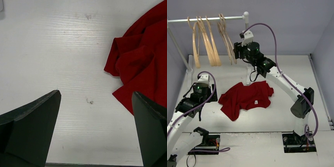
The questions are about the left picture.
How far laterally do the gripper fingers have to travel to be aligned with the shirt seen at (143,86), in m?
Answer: Right: 0.089m
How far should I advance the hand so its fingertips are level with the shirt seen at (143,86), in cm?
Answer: 9.5cm
